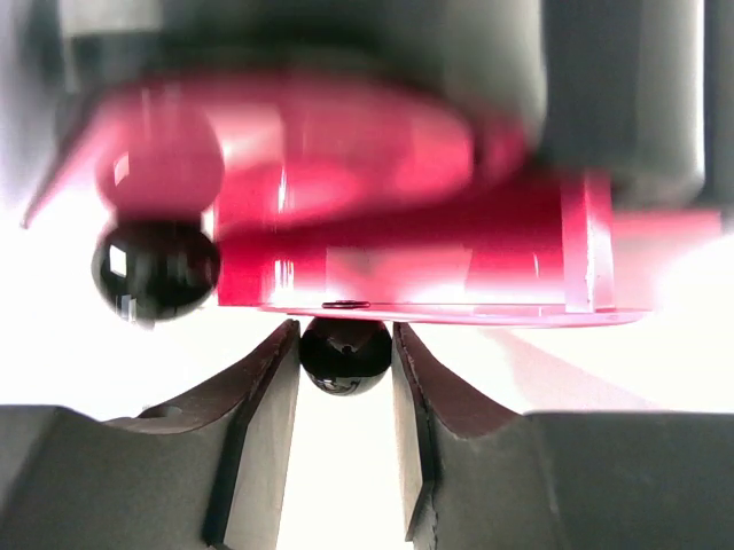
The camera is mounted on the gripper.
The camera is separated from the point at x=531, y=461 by 32 mm.
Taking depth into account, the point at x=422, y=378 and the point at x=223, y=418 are 42 mm apart.
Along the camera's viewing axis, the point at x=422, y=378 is 95 mm out.
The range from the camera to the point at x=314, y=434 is 324 mm.
